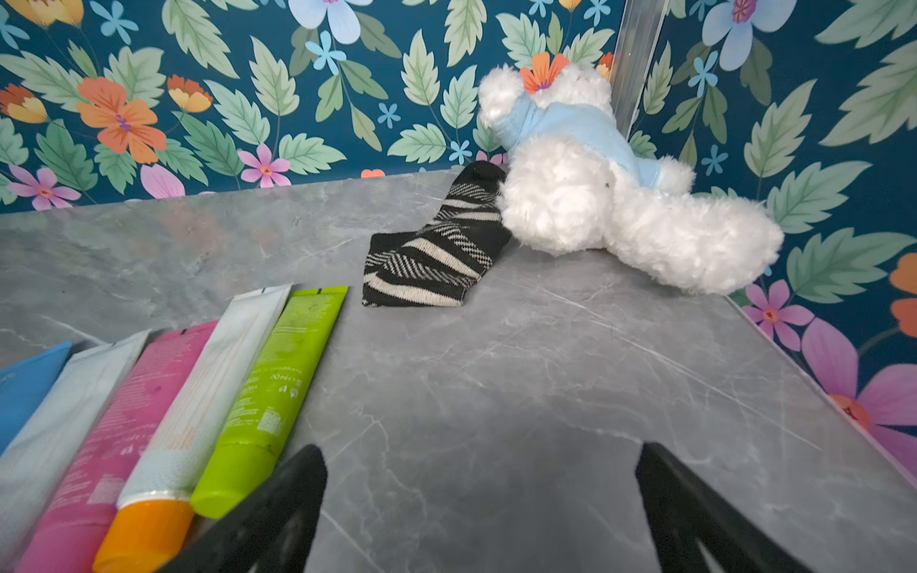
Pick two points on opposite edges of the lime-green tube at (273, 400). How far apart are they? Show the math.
Actual span ≈ 3.6 cm
Opposite edges: (243, 387), (299, 412)
Span in pixels = √((299 − 243)² + (412 − 387)²) = 61 px
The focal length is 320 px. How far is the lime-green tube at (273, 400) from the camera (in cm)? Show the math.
Distance = focal length × actual span ÷ span in pixels = 320 × 3.6 ÷ 61 = 18.9 cm
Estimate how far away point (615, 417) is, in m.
0.200
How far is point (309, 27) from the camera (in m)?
0.344
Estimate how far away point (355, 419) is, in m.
0.198
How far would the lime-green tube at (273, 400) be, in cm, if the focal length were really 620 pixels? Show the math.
Distance = focal length × actual span ÷ span in pixels = 620 × 3.6 ÷ 61 = 36.6 cm
